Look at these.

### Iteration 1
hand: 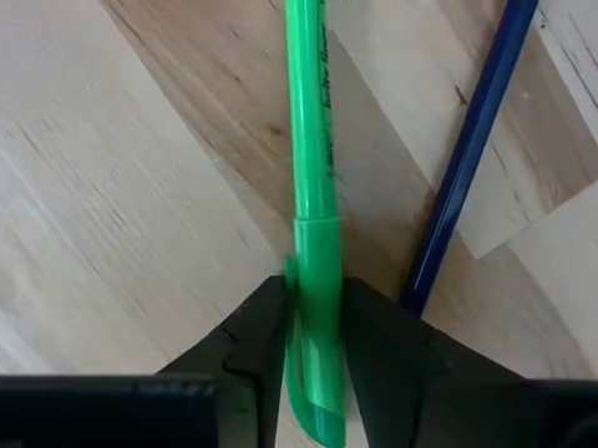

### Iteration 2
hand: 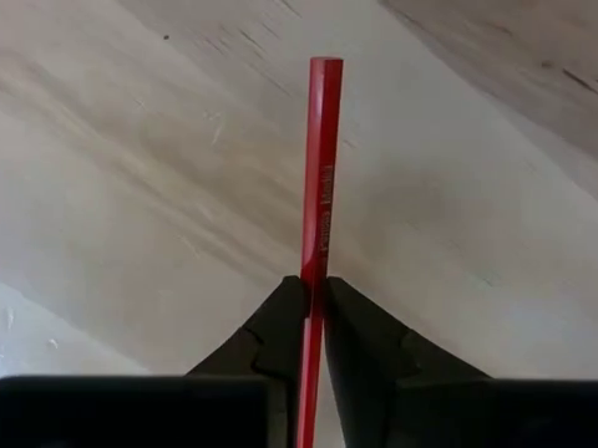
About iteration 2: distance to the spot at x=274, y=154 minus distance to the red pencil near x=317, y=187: 27 millimeters

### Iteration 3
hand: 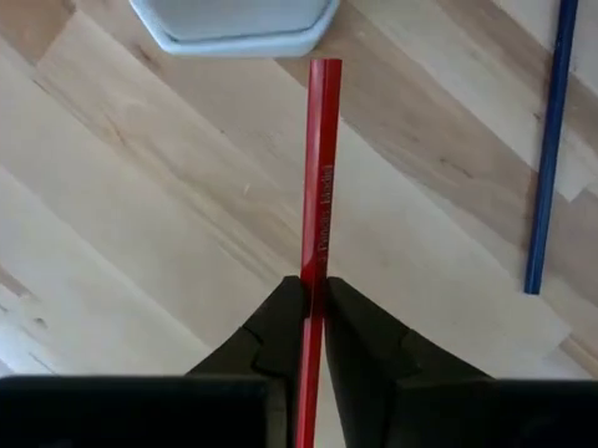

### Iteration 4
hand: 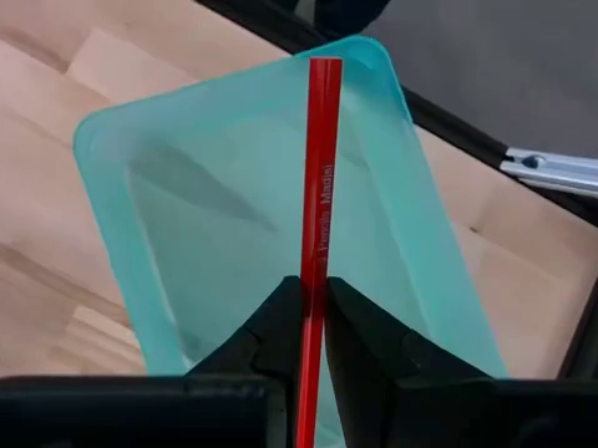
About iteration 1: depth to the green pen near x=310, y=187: 98 millimeters

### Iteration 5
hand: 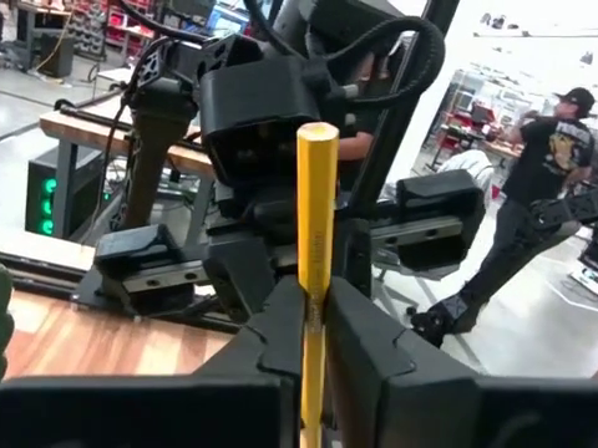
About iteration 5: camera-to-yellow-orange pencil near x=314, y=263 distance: 94 millimeters

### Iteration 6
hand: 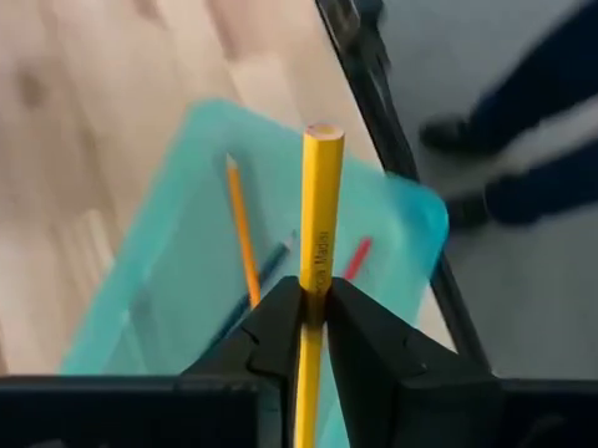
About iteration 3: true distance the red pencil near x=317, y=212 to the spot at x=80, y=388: 72 millimeters
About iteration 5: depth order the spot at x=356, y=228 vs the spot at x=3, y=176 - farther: the spot at x=3, y=176
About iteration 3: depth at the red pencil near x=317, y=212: 100 millimeters
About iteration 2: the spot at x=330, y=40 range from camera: 114 millimeters
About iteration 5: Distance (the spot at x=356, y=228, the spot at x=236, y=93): 86 millimeters
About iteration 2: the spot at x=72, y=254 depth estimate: 123 millimeters
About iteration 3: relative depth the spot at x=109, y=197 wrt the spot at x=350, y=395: 128 millimeters
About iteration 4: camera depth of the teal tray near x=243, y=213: 287 millimeters
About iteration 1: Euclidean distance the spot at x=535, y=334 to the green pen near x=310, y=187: 80 millimeters
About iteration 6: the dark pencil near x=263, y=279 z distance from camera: 311 millimeters
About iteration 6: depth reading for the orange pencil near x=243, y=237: 310 millimeters
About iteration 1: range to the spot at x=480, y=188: 110 millimeters
